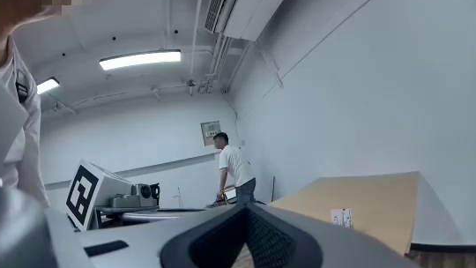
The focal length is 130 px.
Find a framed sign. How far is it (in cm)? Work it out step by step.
Location: (211, 132)
Opposite edges: (210, 121), (212, 142)
Size in pixels = √((212 − 210)² + (142 − 121)²) = 21 px
Real size ≈ 49.3 cm
Distance from the camera = focal length × real size / size in pixels = 130 × 49.3 / 21 = 305.2 cm
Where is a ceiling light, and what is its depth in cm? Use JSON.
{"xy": [140, 60], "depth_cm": 139.2}
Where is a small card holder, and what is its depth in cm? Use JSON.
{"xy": [340, 219], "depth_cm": 46.9}
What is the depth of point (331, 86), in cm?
109.0
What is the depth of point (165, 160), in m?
2.547
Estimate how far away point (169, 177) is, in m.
2.577
